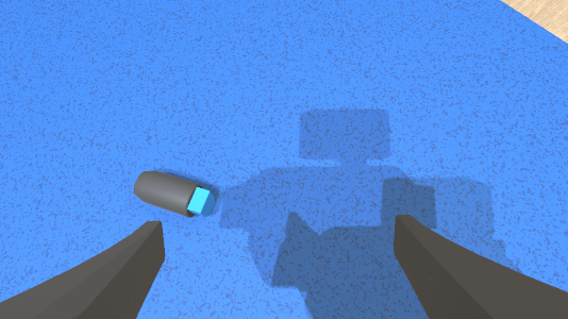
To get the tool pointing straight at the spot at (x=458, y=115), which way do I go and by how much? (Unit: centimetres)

11.1 cm right and 1.2 cm up.

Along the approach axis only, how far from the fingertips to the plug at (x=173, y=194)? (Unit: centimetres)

About 9.2 cm.

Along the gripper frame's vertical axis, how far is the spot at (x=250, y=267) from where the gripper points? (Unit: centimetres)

6.3 cm down.

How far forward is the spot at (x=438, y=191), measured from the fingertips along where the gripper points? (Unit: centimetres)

About 9.7 cm.

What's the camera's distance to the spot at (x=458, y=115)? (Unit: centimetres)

About 21.6 cm.

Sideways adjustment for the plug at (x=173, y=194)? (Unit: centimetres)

5.6 cm left.

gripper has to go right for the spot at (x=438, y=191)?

Yes.

